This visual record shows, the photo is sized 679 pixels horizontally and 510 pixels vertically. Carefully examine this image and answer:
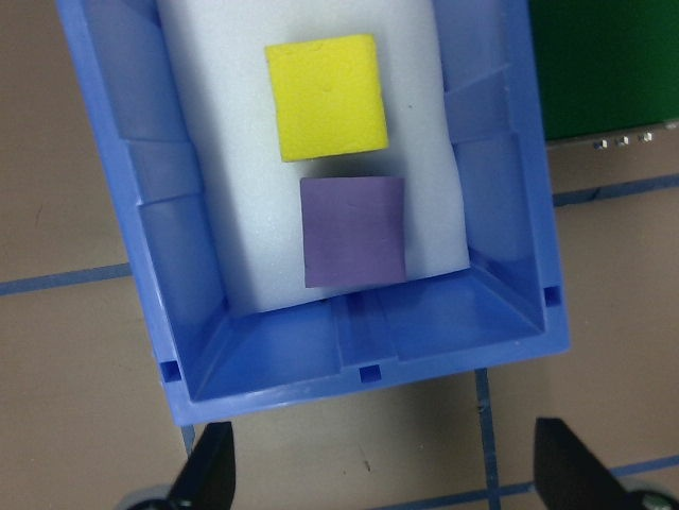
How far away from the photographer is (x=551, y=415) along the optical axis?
1.317 ft

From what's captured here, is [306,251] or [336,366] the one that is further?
[306,251]

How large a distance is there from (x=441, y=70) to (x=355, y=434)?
282 mm

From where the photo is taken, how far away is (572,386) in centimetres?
39.7

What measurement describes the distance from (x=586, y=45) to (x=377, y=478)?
350 mm

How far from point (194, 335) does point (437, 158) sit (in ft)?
0.620

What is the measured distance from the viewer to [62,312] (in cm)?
37.3

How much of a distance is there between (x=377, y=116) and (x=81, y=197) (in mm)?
233

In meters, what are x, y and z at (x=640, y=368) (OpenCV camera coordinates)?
(0.240, 0.091, 0.396)

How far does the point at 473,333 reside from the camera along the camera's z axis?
0.845 ft

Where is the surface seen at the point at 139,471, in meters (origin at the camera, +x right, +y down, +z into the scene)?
(-0.166, 0.176, 0.400)

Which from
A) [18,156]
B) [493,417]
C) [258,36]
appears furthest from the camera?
[493,417]

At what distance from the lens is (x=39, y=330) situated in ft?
1.230

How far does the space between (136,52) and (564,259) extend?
323mm

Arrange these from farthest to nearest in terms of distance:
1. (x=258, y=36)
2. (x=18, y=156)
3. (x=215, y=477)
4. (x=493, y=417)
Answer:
(x=493, y=417)
(x=18, y=156)
(x=258, y=36)
(x=215, y=477)

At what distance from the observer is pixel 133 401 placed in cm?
38.8

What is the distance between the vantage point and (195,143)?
1.045 feet

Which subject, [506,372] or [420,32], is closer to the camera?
[420,32]

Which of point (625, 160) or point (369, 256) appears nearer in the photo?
point (369, 256)

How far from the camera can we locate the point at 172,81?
1.012 ft

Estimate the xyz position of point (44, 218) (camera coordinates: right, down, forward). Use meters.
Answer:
(-0.220, -0.027, 0.359)

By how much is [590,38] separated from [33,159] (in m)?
0.376

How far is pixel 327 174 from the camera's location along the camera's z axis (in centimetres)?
32.4
